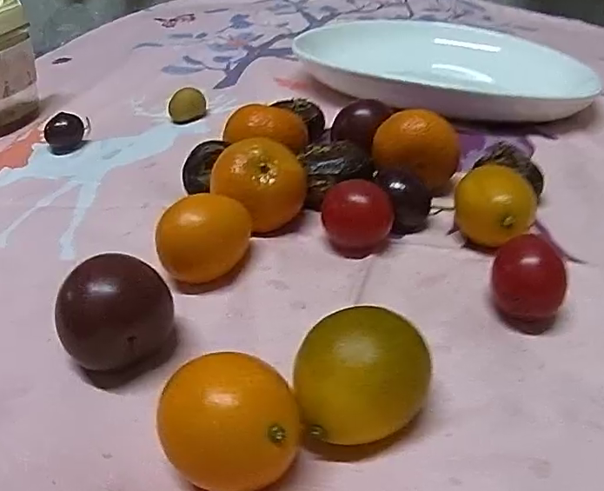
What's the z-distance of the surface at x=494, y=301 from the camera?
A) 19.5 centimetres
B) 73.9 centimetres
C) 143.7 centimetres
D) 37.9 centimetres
A) 19.5 centimetres
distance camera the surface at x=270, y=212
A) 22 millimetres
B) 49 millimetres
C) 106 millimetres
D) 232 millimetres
D) 232 millimetres
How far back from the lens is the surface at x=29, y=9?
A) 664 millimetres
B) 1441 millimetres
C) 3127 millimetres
B) 1441 millimetres
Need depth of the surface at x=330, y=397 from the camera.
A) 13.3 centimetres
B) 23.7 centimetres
A) 13.3 centimetres
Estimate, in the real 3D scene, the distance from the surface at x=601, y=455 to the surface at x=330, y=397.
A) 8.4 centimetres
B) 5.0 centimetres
A) 8.4 centimetres
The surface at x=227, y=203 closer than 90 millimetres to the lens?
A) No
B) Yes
A) No
